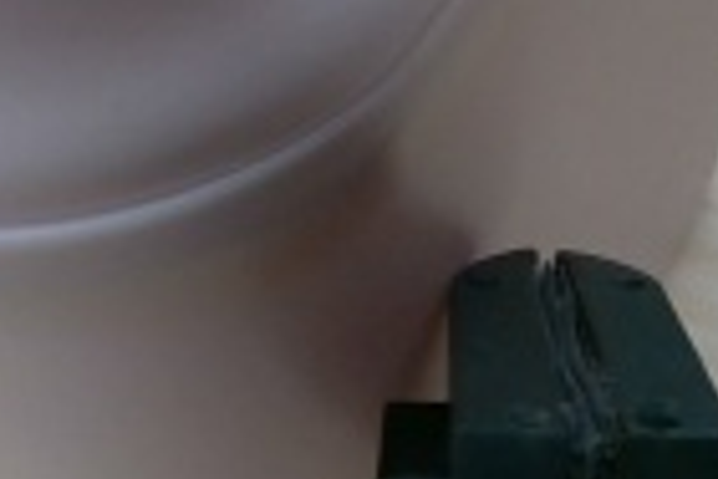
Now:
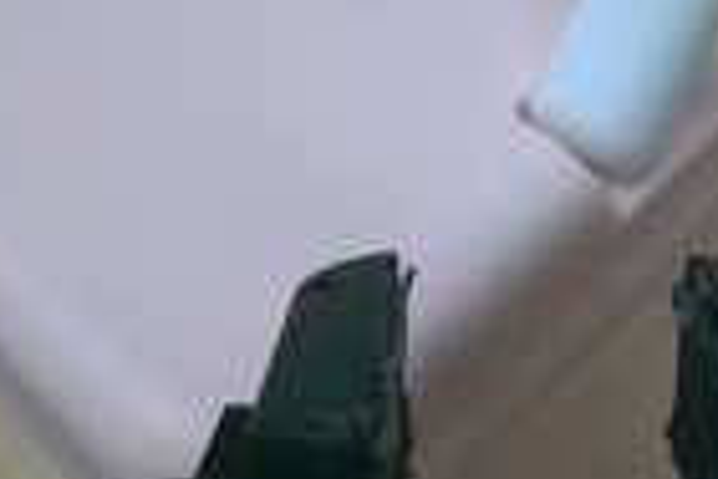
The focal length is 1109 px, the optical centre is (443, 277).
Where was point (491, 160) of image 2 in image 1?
out of view
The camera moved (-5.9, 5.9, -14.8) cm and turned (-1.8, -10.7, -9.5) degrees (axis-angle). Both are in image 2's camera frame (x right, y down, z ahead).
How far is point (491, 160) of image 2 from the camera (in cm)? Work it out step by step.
Same point in image 1: out of view, so can't triangulate
Estimated depth ≈ 14.9 cm
